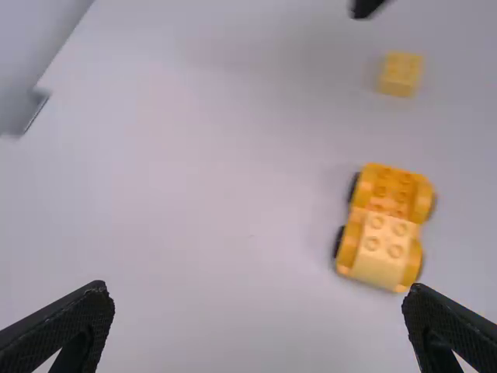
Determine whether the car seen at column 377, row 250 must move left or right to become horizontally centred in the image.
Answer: Left.
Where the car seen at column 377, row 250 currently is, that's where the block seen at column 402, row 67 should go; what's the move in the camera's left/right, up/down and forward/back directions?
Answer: Left 5.3 cm, down 15.5 cm, back 7.2 cm.
